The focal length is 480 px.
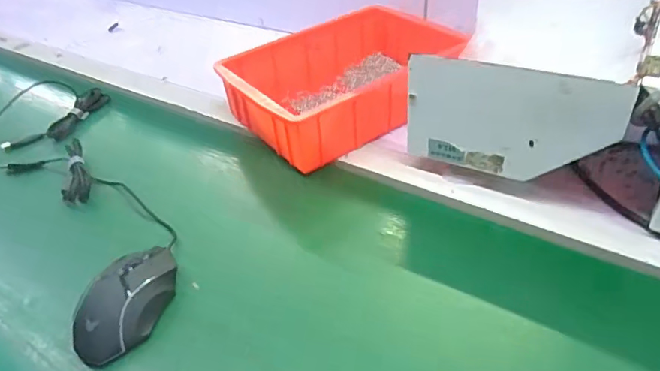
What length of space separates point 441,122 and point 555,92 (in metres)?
0.12

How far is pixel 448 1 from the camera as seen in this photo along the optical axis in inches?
28.77

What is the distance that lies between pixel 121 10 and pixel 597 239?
3.464ft

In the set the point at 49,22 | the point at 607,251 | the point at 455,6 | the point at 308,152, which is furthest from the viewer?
the point at 49,22

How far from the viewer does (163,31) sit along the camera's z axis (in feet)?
3.18

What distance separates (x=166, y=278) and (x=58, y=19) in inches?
36.89

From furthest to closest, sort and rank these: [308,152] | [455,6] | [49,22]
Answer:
1. [49,22]
2. [455,6]
3. [308,152]

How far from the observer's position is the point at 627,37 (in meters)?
0.54

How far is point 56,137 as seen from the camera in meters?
0.70

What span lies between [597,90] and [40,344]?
54.4cm

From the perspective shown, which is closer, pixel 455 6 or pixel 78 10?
pixel 455 6

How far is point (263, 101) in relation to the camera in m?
0.56

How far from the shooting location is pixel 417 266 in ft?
1.82

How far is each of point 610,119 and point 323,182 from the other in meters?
0.31

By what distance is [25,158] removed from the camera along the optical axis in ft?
2.22

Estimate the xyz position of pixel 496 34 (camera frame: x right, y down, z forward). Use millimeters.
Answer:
(214, -194, 624)

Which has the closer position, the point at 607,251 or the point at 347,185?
the point at 607,251

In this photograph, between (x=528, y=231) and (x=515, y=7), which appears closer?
(x=528, y=231)

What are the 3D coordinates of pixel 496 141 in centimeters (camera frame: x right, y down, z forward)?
(16.8, -4.4, 48.9)

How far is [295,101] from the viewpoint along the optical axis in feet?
2.34

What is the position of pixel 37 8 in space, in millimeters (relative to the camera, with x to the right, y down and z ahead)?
(-742, -448, 1202)

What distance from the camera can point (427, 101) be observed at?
1.655 ft

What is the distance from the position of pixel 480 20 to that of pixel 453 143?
0.21m
